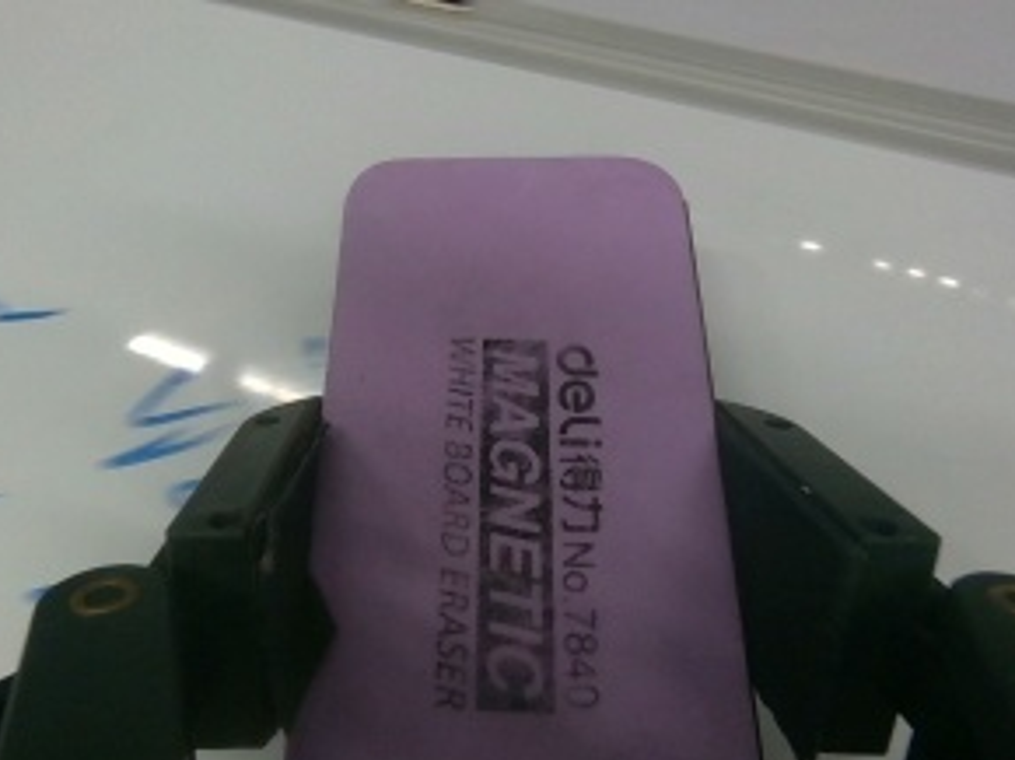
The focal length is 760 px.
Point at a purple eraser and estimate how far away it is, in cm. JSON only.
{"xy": [526, 709], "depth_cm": 7.5}
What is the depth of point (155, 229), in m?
0.15
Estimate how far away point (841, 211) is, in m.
0.14
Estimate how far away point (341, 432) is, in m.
0.09
